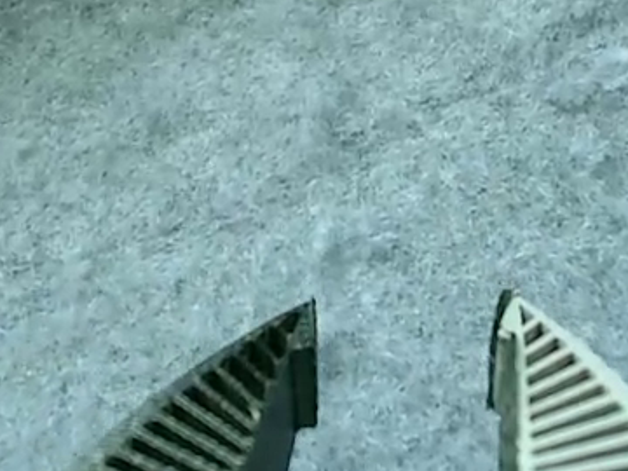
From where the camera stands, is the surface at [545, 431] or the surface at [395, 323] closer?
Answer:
The surface at [545, 431].
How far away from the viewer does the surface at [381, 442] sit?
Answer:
I'd say 17.0 centimetres.
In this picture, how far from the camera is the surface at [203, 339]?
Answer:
The depth is 19.0 centimetres.
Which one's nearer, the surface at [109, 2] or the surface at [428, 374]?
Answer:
The surface at [428, 374] sits closer.
